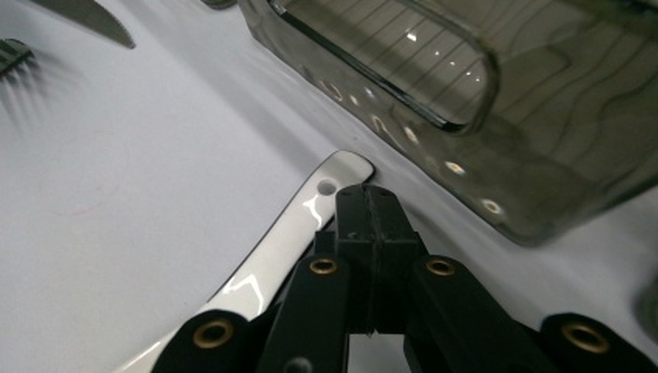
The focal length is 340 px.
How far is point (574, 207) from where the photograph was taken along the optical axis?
0.074 meters

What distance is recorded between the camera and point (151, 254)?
0.120m

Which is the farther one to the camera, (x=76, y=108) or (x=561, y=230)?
(x=76, y=108)

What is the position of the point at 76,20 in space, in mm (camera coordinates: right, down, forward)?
(-134, -88, 179)

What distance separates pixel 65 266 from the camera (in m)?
0.123

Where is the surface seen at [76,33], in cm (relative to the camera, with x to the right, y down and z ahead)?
(-13.2, -8.0, 17.6)

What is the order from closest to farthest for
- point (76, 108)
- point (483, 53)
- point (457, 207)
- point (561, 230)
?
point (483, 53) → point (561, 230) → point (457, 207) → point (76, 108)

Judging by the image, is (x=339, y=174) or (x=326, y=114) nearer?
(x=339, y=174)

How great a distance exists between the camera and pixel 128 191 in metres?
0.132

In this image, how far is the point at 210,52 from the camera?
6.20 inches

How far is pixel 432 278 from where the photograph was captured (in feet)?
0.207

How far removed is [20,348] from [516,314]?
15.9 cm

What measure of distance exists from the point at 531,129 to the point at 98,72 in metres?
0.185

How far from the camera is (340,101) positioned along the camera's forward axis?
13.0 cm

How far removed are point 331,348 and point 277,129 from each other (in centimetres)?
10.0

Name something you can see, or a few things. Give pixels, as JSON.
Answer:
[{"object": "smoky clear bin", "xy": [498, 156]}]

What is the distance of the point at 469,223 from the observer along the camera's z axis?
0.356 ft

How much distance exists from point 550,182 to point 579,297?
0.046m
